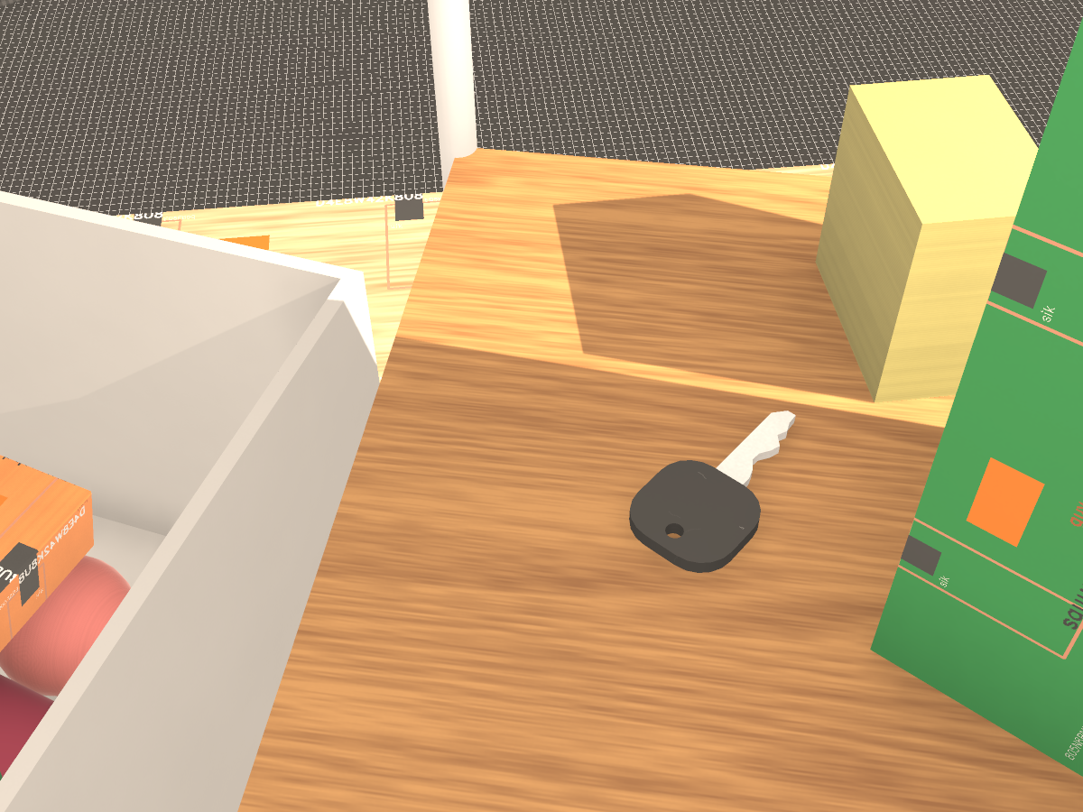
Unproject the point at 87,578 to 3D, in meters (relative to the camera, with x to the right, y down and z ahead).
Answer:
(-0.208, 0.079, 0.573)

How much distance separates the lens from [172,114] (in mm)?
2245

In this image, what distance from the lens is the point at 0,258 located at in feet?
1.770

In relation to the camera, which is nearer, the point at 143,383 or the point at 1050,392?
the point at 1050,392

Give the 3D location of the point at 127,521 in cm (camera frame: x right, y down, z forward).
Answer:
(-22.1, 6.2, 66.8)

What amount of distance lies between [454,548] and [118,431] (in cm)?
38.7

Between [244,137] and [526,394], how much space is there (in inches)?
79.46

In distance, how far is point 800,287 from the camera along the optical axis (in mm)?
325

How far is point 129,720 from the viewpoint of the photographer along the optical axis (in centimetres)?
38.5

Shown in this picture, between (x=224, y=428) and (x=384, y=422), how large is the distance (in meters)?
0.302

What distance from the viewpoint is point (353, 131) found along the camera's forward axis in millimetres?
2203

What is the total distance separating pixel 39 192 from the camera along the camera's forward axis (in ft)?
6.858

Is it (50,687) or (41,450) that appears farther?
(41,450)

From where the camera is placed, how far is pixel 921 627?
23.5 cm

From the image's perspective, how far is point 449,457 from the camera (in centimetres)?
28.6

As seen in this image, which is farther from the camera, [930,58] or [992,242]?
[930,58]

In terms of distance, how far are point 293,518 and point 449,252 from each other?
17.3cm

